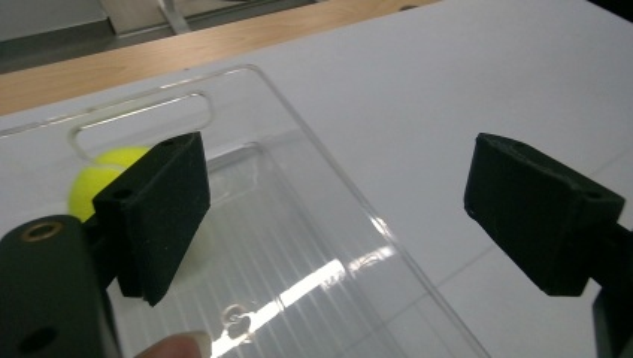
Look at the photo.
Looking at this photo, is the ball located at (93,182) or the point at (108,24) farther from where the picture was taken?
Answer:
point at (108,24)
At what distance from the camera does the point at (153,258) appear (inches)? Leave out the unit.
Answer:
2.8
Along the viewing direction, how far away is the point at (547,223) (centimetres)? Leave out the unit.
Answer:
7.2
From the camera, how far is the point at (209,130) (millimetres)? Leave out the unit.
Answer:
274
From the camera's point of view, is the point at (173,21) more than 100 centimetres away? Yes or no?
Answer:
Yes.
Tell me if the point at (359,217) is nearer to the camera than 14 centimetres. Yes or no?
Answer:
No.
